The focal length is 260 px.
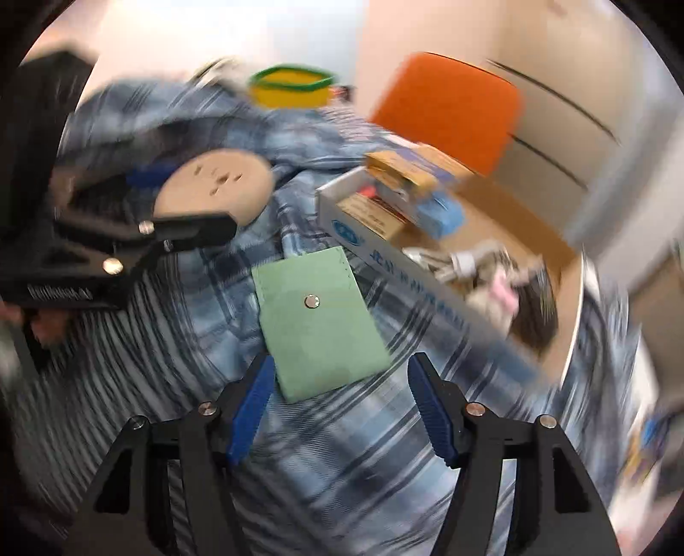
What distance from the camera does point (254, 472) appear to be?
121mm

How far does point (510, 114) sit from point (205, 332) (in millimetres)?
618

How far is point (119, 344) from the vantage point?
0.148m

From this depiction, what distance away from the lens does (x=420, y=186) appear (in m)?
0.176

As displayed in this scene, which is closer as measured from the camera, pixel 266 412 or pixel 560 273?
pixel 266 412

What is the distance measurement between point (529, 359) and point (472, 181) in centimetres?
22.2

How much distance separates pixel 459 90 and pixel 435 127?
11.8 cm

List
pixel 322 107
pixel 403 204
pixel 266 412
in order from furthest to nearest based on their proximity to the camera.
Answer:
pixel 322 107 > pixel 403 204 > pixel 266 412

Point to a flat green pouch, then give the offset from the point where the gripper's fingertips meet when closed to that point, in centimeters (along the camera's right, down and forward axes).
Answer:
(319,325), offset (-1.6, -1.2, 4.0)

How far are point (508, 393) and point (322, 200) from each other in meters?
0.209

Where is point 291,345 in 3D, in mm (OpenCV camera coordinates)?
(-32, 37, 165)

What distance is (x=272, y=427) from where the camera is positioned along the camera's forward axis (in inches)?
5.51

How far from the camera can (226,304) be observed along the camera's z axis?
18.4cm

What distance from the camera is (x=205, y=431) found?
2.43 inches

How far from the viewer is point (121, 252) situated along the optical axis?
7.7 cm

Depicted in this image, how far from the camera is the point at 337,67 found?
2.291m

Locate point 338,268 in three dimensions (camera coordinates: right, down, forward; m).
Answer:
(-0.002, -0.014, 0.187)

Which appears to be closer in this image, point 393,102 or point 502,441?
point 502,441
